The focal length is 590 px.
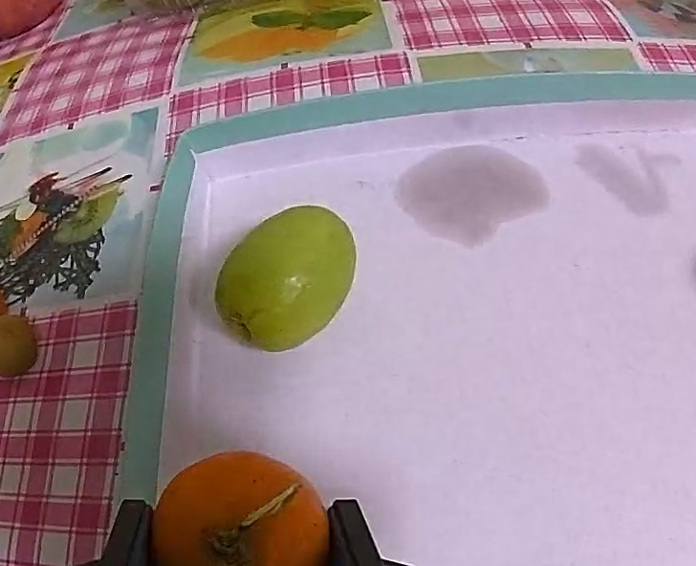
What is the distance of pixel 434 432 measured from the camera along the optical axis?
0.18m

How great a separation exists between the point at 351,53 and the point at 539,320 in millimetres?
167

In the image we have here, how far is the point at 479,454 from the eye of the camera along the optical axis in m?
0.17

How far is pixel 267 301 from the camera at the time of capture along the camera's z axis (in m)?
0.17

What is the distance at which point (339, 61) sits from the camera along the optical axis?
0.920 feet

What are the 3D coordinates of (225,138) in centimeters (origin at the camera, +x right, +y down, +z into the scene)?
(-4.9, -6.1, 23.6)

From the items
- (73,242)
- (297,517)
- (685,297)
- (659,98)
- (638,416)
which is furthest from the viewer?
(73,242)

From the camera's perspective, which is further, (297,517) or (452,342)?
(452,342)

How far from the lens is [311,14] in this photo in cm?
31.5

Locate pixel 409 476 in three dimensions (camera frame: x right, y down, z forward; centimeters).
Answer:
(2.0, 5.8, 17.1)

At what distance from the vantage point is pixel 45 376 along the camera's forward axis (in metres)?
0.21

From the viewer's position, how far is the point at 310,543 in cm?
9.6

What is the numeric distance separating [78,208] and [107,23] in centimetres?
19.8

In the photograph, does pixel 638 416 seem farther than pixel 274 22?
No

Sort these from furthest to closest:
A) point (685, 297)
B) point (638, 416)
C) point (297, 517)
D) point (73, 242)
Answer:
point (73, 242)
point (685, 297)
point (638, 416)
point (297, 517)

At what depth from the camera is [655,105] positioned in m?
0.23

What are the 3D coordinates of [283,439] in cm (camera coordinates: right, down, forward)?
(-2.0, 5.0, 18.3)

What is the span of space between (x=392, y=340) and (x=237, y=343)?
0.06 metres

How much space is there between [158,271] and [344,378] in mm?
75

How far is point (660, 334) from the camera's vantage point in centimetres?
18.5

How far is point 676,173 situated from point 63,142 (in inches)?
11.95

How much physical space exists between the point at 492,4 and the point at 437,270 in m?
0.18

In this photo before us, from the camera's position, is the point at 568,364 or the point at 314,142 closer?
the point at 568,364
